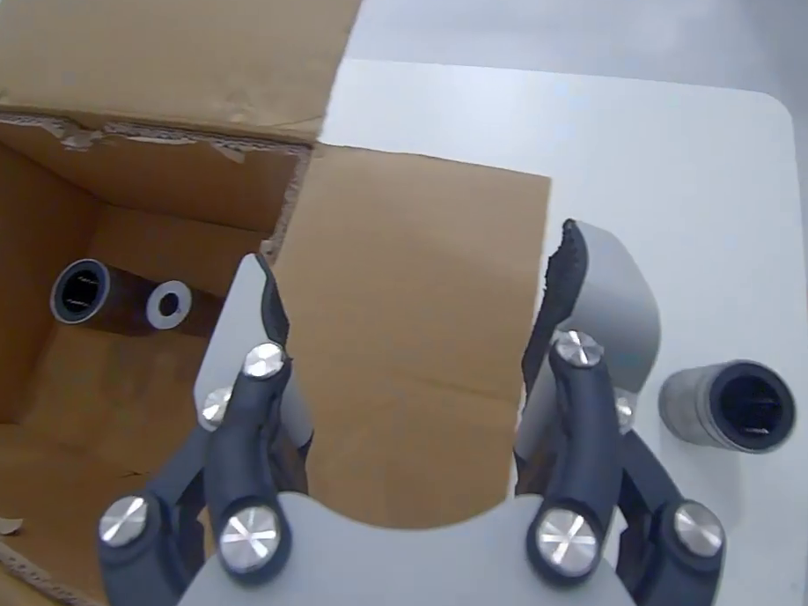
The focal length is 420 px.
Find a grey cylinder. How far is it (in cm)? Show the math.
Location: (729, 405)
Opposite edges: (660, 407), (795, 407)
Span in pixels = 795 - 660 = 135 px
Real span ≈ 7.8 cm
Depth = focal length · real span / span in pixels = 420 · 7.8 / 135 = 24.3 cm
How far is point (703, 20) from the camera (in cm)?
115.9
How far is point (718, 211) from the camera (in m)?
0.33
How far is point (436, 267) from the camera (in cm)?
18.3
